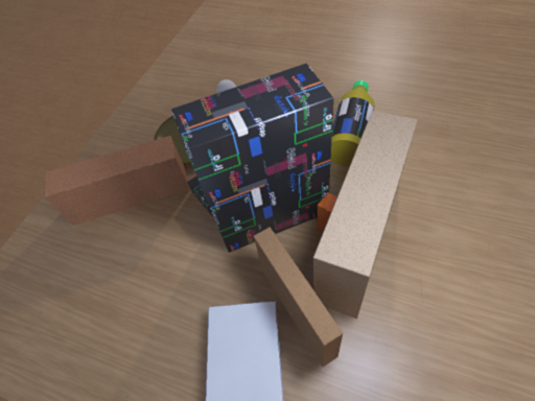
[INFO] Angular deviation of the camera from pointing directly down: 35 deg
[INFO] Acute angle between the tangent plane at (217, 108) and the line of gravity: 90 deg
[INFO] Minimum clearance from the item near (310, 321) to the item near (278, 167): 49 millimetres
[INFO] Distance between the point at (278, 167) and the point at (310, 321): 190 millimetres
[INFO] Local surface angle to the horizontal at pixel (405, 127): 0 deg
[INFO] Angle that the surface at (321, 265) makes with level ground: 89 deg
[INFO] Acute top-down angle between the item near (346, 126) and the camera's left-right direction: 74 deg
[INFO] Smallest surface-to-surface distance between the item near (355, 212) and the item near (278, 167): 29 millimetres
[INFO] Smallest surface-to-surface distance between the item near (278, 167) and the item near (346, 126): 51 millimetres
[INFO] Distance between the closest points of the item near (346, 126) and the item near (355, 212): 11 millimetres
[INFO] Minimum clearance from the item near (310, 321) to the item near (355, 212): 14 millimetres
